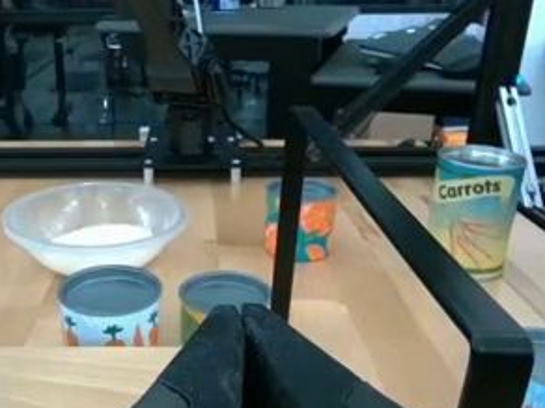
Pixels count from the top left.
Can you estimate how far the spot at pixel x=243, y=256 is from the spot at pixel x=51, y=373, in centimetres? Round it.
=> roughly 27 cm
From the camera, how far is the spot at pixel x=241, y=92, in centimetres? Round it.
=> roughly 109 cm
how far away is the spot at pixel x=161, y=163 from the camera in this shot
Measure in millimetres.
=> roughly 735 mm
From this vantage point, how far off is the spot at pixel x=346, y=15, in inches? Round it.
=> roughly 52 in
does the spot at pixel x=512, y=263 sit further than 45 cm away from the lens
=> yes
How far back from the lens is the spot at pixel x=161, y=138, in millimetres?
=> roughly 768 mm
